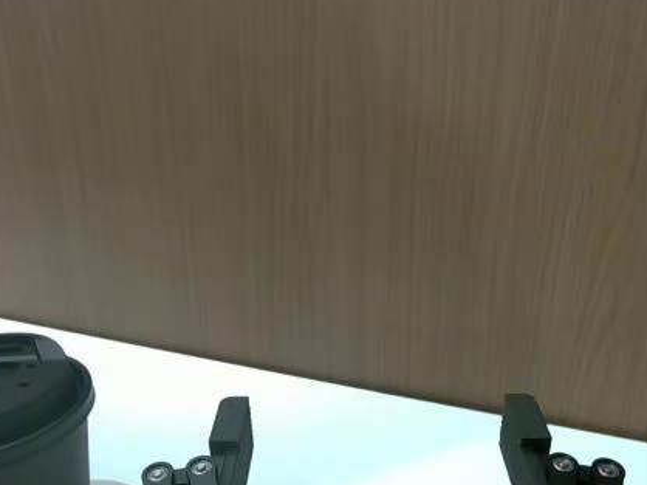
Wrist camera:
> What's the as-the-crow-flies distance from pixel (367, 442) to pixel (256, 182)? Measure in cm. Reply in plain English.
The actual distance between pixel (367, 442) and pixel (256, 182) is close to 19.6cm.
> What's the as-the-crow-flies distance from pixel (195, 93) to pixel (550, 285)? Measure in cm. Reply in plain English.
The actual distance between pixel (195, 93) and pixel (550, 285) is close to 27.2cm.
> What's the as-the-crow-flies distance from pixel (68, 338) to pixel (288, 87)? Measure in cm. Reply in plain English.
The actual distance between pixel (68, 338) and pixel (288, 87) is close to 30.5cm.
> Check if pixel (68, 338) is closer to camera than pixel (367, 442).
no
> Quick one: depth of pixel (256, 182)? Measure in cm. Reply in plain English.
Seen from the camera, pixel (256, 182) lies at a depth of 43.7cm.
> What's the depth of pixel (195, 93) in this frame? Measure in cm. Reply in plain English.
The depth of pixel (195, 93) is 43.0cm.
